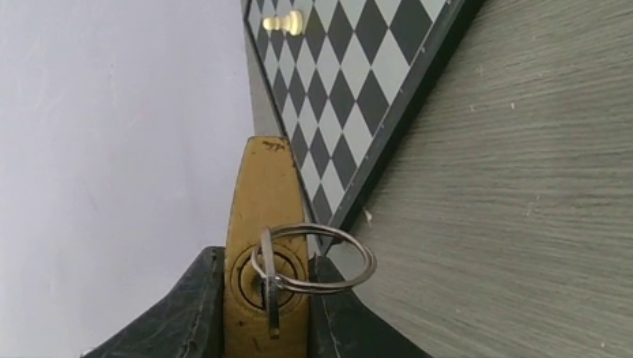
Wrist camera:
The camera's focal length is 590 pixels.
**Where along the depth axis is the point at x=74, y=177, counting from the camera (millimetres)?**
769

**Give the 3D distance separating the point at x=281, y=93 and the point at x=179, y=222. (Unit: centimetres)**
31

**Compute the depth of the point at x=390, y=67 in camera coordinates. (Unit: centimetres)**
39

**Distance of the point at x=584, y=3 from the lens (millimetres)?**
265

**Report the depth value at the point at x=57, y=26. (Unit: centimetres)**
76

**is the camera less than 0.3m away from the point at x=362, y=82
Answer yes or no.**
No.

